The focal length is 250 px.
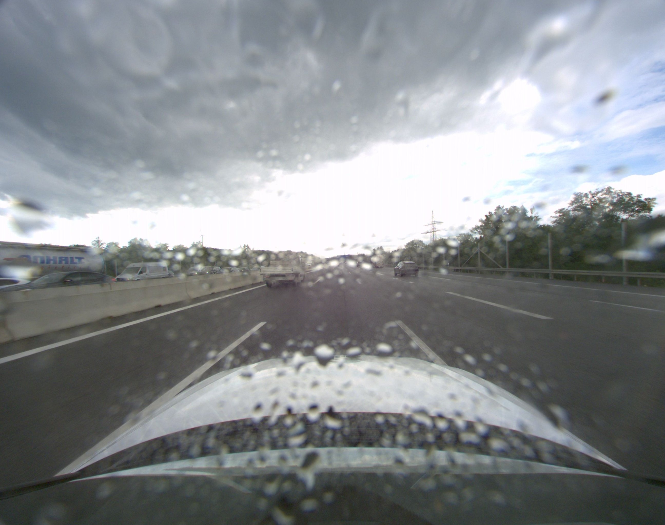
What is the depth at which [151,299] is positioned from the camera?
30.0ft

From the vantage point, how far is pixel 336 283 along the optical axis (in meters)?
19.6

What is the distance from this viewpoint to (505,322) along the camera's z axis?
19.9ft

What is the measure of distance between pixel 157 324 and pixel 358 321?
17.8ft

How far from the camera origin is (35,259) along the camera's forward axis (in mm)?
17218

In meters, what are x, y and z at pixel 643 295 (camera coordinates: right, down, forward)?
(13.06, 1.44, 10.61)

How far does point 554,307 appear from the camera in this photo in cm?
789

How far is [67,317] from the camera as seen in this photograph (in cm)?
629

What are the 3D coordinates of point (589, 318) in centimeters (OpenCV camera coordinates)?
(639, 144, 630)

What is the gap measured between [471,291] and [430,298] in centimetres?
404

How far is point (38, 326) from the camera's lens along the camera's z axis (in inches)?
223

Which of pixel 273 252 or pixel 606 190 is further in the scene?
pixel 606 190

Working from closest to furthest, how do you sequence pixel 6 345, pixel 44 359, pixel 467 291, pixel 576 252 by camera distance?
pixel 44 359, pixel 6 345, pixel 467 291, pixel 576 252

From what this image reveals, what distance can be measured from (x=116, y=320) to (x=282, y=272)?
7424mm

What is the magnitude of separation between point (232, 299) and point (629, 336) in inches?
490

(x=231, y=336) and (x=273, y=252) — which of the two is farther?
(x=273, y=252)

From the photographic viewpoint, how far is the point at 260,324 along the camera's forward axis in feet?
20.6

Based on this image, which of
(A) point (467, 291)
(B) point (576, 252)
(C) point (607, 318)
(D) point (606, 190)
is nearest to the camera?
(C) point (607, 318)

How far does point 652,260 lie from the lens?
149ft

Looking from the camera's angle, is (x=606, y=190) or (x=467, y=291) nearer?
(x=467, y=291)

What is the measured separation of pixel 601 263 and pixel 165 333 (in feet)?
190

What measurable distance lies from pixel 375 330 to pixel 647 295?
13.3 meters

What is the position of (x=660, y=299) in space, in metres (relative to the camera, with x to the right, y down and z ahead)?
(12.00, 1.43, 9.24)
